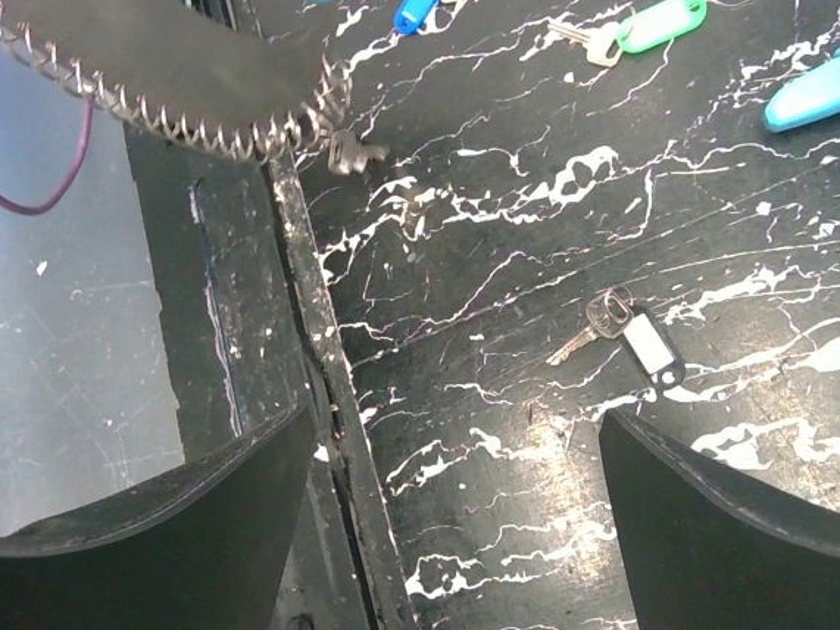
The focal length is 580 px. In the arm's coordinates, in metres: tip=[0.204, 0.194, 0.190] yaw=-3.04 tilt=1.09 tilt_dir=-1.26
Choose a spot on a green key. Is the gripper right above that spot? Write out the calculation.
Green key: pixel (677, 15)
Going straight down, the gripper lands at: (583, 437)
Offset right in the picture ≈ 0.065 m
Offset up in the picture ≈ 0.229 m
Picture right, in the arm's axes = (cos(yaw), sin(yaw)) = (cos(-3.04), sin(-3.04)) = (-0.995, -0.101)
Picture up, in the arm's axes = (-sin(yaw), cos(yaw)) = (0.101, -0.995)
Move = offset right × picture right + offset up × picture up = 0.065 × (-0.995, -0.101) + 0.229 × (0.101, -0.995) = (-0.042, -0.234) m
Goal = tip + move = (0.204, 0.194) + (-0.042, -0.234) = (0.162, -0.040) m
Length of the move = √((-0.042)² + (-0.234)²) = 0.238 m
Lined up (within 0.02 m)? 0.238 ≥ 0.02, so no
